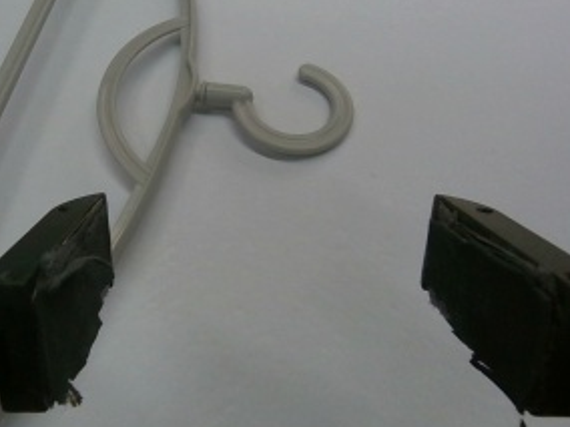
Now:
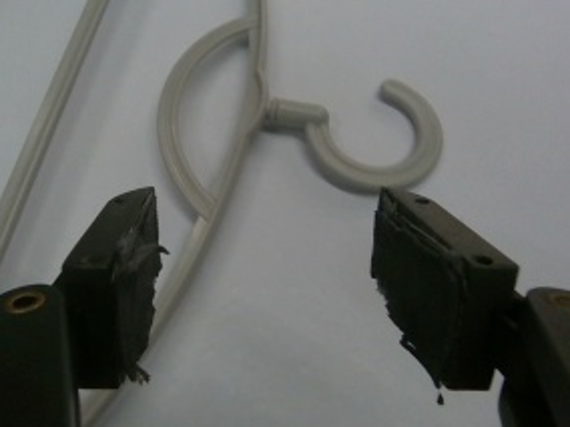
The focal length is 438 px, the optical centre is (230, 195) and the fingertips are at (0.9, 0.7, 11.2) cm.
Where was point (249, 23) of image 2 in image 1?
[181, 23]
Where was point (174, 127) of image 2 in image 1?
[113, 115]
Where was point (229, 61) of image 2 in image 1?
[164, 57]
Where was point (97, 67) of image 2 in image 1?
[40, 68]
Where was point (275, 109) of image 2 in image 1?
[204, 90]
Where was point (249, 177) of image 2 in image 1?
[183, 151]
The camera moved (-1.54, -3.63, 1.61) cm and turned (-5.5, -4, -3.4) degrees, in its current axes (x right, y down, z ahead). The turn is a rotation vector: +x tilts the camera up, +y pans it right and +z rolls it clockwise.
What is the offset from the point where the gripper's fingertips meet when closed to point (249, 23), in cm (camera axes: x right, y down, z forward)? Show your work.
Match in image 1: (181, 23)
Lens distortion: small
Without the rotation = (181, 23) rotated by (5.5, 4, 3.4) degrees = (222, -28)
Parallax in y = -28 − 23 = -51 px
Pixels from centre = -28 − 195 = -223 px
Depth = (focal length × move down − pixels from centre × move ahead) / parallax = (438 × (-3.63) − (-223) × 1.61) / (-51) = (-1589.94 − (-359.03)) / (-51) = -1230.91 / (-51) = 24.1 cm
Right of the camera = (x − centre x) × depth / focal length = (249 − 230) × 24.1 / 438 = 1.0 cm
Down from the camera = (y − centre y) × depth / focal length = (23 − 195) × 24.1 / 438 = -9.5 cm
From the fingertips = (right, down, depth) − fingertips = (1.0, -9.5, 24.1) − (0.9, 0.7, 11.2) = (0.1, -10.2, 12.9) cm
If I closed now, would that point be between the fingertips? no
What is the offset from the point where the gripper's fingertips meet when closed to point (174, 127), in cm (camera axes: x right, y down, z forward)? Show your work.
Match in image 1: (113, 115)
Lens distortion: small
Without the rotation = (113, 115) rotated by (5.5, 4, 3.4) degrees = (149, 66)
Parallax in y = 66 − 127 = -61 px
Pixels from centre = 66 − 195 = -129 px
Depth = (focal length × move down − pixels from centre × move ahead) / parallax = (438 × (-3.63) − (-129) × 1.61) / (-61) = (-1589.94 − (-207.69)) / (-61) = -1382.25 / (-61) = 22.7 cm
Right of the camera = (x − centre x) × depth / focal length = (174 − 230) × 22.7 / 438 = -2.9 cm
Down from the camera = (y − centre y) × depth / focal length = (127 − 195) × 22.7 / 438 = -3.5 cm
From the fingertips = (right, down, depth) − fingertips = (-2.9, -3.5, 22.7) − (0.9, 0.7, 11.2) = (-3.8, -4.2, 11.5) cm
If I closed now, would that point be between the fingertips? no
